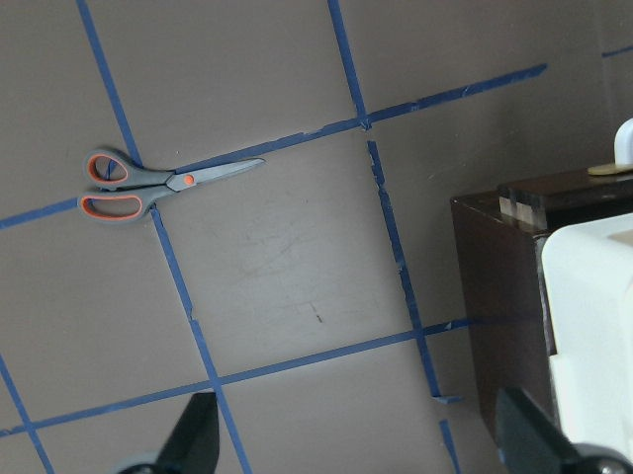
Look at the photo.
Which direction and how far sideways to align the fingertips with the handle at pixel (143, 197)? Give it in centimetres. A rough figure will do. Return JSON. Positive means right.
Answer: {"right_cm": -18}
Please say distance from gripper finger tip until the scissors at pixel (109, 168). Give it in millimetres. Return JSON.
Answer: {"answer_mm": 382}
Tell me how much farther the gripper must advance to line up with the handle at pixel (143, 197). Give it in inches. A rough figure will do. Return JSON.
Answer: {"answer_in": 12}
